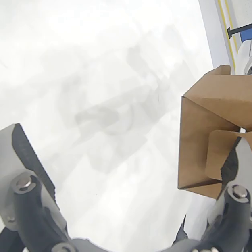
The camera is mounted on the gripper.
Operator: Find the distance between the white table @ [10, 14] and the camera. Tell me briefly.
Robot: Somewhere near 20.1 cm.
Operator: Am I right that the spot at [235, 230] is closer to the camera than the spot at [141, 200], or not?
Robot: Yes
Operator: How do the spot at [98, 157] and the spot at [15, 52] compare, which is closer to the camera? Tell me briefly.
Robot: the spot at [15, 52]
